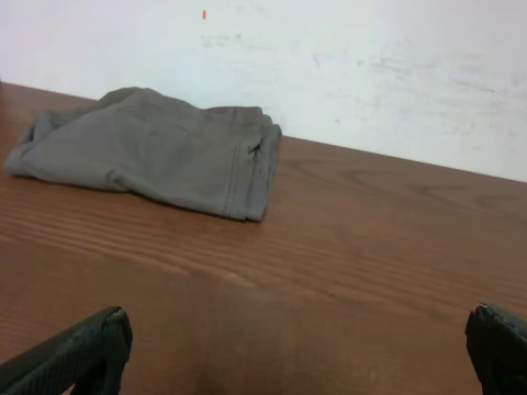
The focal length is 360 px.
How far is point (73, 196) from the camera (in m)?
0.39
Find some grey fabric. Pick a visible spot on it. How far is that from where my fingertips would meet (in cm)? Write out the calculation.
Where the fingertips would meet: pixel (296, 324), depth: about 9.5 cm
Grey fabric: pixel (164, 149), depth: about 43.2 cm
Forward = object depth - fingertip depth = 43.2 - 9.5 = 33.7 cm
Right of the fingertips: about -16.5 cm
Down from the fingertips: about -9.3 cm
Total distance = sqrt(forward^2 + right^2 + down^2) = sqrt(33.7^2 + (-16.5)^2 + (-9.3)^2) = 38.7 cm
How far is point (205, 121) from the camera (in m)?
0.52
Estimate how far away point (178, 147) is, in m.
0.44
